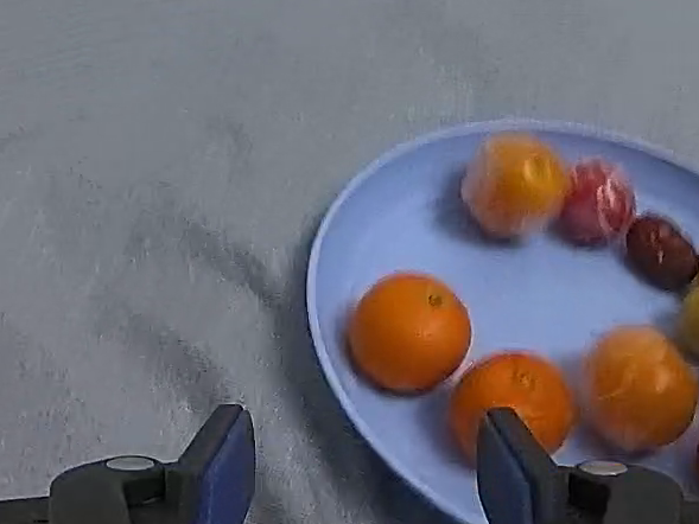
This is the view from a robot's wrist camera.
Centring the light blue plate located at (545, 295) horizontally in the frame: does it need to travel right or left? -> left
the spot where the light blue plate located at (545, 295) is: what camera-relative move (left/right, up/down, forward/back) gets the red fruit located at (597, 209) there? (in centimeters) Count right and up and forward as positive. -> (-2.4, -3.2, -1.4)
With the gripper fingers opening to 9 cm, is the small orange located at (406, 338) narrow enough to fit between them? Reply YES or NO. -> YES
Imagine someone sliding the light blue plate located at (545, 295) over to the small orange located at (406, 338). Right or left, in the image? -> left
